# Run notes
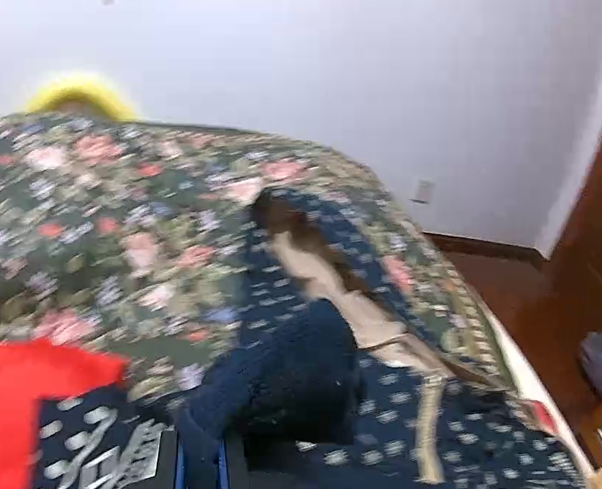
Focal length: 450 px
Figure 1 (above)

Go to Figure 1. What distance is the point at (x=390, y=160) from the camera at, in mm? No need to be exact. 1636
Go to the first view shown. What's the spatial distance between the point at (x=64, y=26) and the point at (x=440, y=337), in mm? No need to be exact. 1213
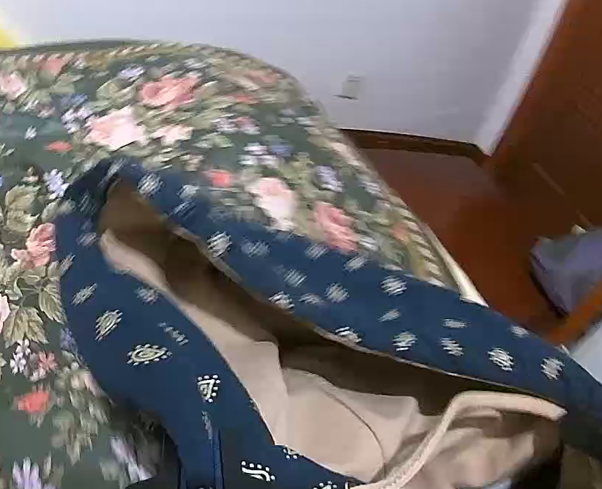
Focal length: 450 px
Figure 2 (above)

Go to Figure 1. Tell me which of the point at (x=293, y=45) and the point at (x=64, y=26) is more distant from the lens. point at (x=293, y=45)
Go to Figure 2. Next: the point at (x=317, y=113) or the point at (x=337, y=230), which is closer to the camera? point at (x=337, y=230)
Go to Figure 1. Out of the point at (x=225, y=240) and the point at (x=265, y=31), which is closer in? point at (x=225, y=240)
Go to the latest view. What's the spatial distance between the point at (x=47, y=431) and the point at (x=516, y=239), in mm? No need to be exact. 1847
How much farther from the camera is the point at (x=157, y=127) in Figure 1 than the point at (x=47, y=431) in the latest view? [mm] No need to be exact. 473
